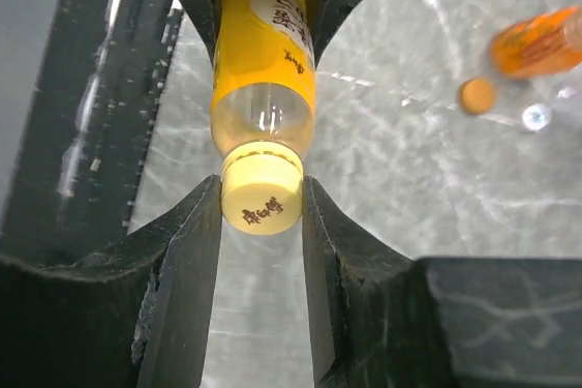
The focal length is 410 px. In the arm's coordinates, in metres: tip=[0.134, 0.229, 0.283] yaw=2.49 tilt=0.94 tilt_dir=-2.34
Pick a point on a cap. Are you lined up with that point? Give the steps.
Cap: at (262, 171)
Going straight down, the gripper lands at: (260, 188)
Offset right in the picture ≈ -0.001 m
Offset up in the picture ≈ 0.007 m
Picture right, in the arm's axes = (cos(yaw), sin(yaw)) = (cos(2.49), sin(2.49)) = (-0.795, 0.606)
Picture up, in the arm's axes = (-sin(yaw), cos(yaw)) = (-0.606, -0.795)
Move = offset right * picture right + offset up * picture up = -0.001 * (-0.795, 0.606) + 0.007 * (-0.606, -0.795) = (-0.003, -0.006) m
Target = tip + move = (0.134, 0.229) + (-0.003, -0.006) = (0.131, 0.223) m
Length of the move = sqrt((-0.003)^2 + (-0.006)^2) = 0.007 m
Lined up (within 0.02 m)? 0.007 < 0.02, so yes
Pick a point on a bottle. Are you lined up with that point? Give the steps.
Bottle: at (264, 75)
Going straight down, the gripper lands at: (260, 188)
Offset right in the picture ≈ 0.003 m
Offset up in the picture ≈ 0.047 m
Picture right, in the arm's axes = (cos(yaw), sin(yaw)) = (cos(2.49), sin(2.49)) = (-0.795, 0.606)
Picture up, in the arm's axes = (-sin(yaw), cos(yaw)) = (-0.606, -0.795)
Move = offset right * picture right + offset up * picture up = 0.003 * (-0.795, 0.606) + 0.047 * (-0.606, -0.795) = (-0.031, -0.036) m
Target = tip + move = (0.134, 0.229) + (-0.031, -0.036) = (0.103, 0.193) m
Length of the move = sqrt((-0.031)^2 + (-0.036)^2) = 0.048 m
Lined up (within 0.02 m)? 0.048 >= 0.02, so no
